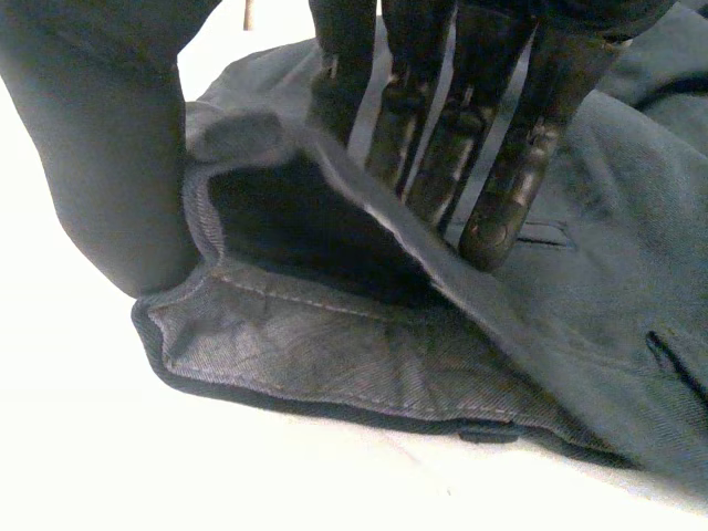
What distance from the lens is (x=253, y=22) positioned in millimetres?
796

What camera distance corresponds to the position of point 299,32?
74.8 cm
